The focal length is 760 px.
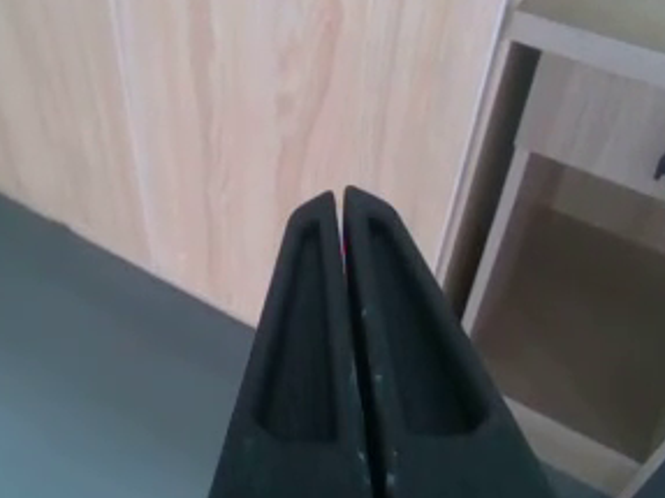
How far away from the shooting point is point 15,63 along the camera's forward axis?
103.4 centimetres

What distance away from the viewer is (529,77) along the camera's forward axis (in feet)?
2.573

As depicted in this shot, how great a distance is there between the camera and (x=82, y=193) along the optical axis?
46.12 inches

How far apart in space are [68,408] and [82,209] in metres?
0.319

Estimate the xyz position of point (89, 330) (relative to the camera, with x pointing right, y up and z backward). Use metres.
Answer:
(-0.406, -0.138, -1.220)

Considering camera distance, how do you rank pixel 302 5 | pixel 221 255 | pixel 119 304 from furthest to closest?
pixel 119 304
pixel 221 255
pixel 302 5

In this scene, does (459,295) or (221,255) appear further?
(221,255)

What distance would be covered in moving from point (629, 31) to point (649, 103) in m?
0.067

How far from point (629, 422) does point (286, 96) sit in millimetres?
667

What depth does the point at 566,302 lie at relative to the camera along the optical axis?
3.988 ft

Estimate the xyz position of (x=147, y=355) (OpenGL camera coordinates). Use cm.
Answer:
(-30.4, -17.6, -120.2)

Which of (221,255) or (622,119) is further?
(221,255)

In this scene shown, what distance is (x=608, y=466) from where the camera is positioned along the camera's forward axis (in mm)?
1093

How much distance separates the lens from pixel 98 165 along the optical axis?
1.100 meters

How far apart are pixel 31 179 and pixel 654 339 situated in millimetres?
1012

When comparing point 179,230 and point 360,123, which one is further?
point 179,230

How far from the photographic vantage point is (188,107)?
934mm

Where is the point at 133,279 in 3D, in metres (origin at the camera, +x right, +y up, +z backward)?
(-0.350, -0.056, -1.291)

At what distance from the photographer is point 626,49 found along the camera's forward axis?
2.169 ft

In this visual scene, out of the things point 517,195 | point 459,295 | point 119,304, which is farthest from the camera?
point 119,304

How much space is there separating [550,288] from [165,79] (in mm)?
685

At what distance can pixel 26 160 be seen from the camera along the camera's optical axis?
1181 millimetres

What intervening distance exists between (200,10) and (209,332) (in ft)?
1.903
